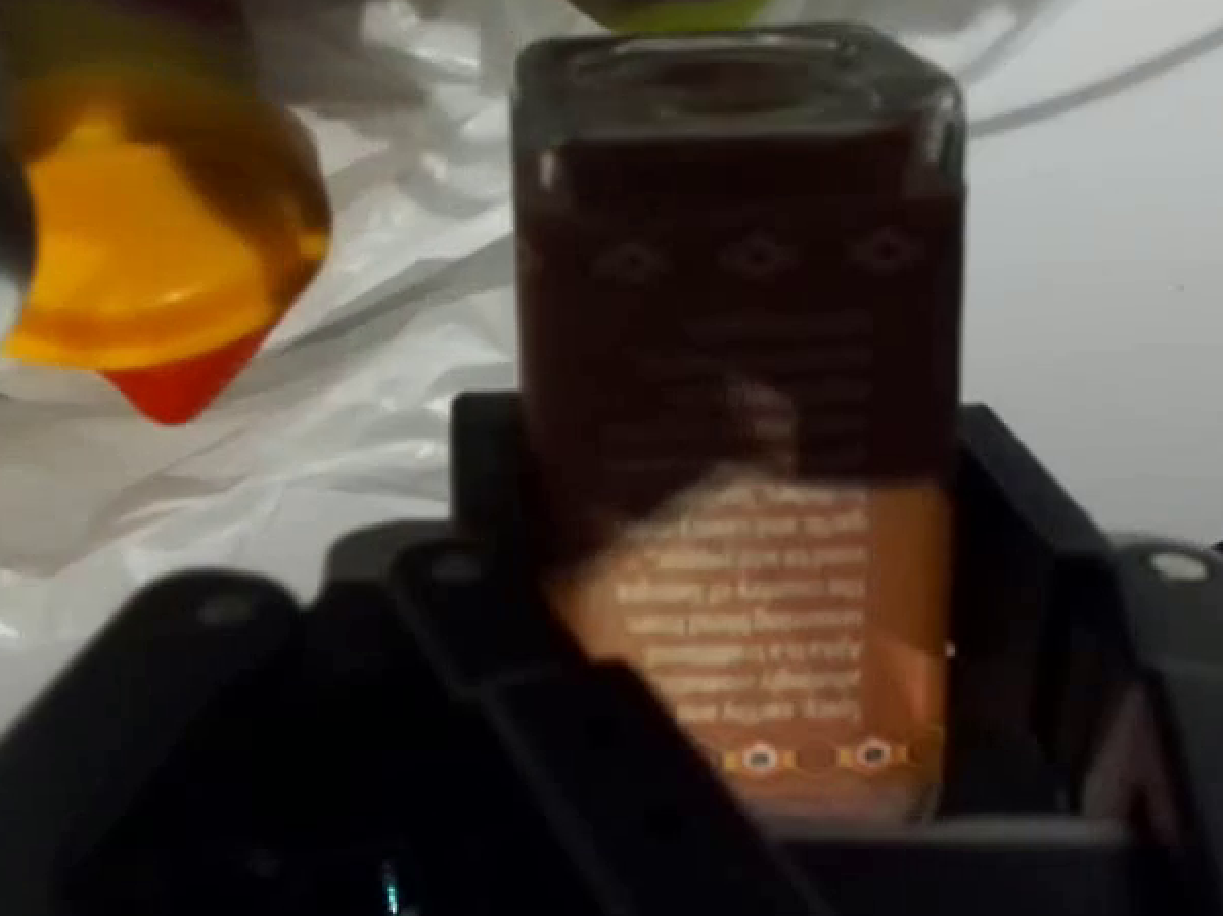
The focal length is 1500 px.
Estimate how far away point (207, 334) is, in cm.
19.9
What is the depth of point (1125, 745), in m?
0.105
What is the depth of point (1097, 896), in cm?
9.1
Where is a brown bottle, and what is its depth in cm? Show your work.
Position in the image: (735, 160)
Opposite edges: (526, 423), (954, 423)
Size in the image = 954 - 526 = 428 px
True size ≈ 3.9 cm
Distance = focal length × true size / size in the image = 1500 × 3.9 / 428 = 13.7 cm
